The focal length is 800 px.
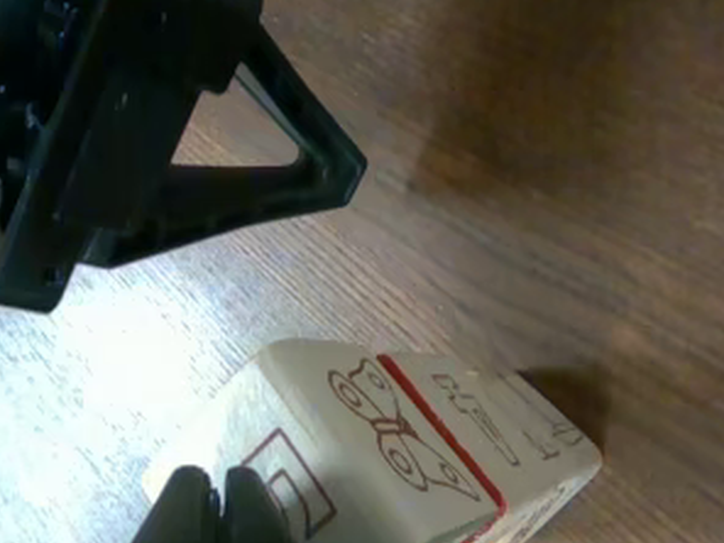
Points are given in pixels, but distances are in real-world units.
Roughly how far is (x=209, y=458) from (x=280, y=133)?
155 mm

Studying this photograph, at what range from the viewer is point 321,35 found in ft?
0.792

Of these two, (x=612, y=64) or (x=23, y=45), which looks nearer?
(x=23, y=45)

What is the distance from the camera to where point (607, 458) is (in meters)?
0.199

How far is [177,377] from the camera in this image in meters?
0.265

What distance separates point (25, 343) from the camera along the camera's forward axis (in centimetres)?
30.7

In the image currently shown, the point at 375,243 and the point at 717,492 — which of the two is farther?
the point at 375,243

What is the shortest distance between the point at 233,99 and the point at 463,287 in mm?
100

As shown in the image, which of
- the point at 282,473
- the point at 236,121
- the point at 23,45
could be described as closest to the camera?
the point at 282,473

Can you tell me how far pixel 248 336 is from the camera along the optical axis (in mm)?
251

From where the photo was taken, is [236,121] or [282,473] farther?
[236,121]

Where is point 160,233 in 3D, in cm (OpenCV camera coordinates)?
(-4.5, -0.8, 17.1)

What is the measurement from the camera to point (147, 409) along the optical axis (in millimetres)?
271

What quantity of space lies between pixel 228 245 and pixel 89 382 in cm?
8.3

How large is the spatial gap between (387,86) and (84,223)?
12.5cm

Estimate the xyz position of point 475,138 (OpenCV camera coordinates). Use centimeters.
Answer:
(2.9, -3.5, 21.7)

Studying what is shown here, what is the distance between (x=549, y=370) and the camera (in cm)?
20.6

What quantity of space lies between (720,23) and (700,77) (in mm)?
12

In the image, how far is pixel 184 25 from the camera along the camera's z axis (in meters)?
0.120

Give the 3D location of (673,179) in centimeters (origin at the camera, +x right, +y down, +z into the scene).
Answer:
(6.9, -2.1, 19.3)

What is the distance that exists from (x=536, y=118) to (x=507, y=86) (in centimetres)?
1.2

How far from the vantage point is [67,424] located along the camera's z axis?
0.960ft

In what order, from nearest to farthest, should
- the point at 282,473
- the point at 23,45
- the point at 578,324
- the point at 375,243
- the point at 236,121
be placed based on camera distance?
1. the point at 282,473
2. the point at 23,45
3. the point at 578,324
4. the point at 375,243
5. the point at 236,121
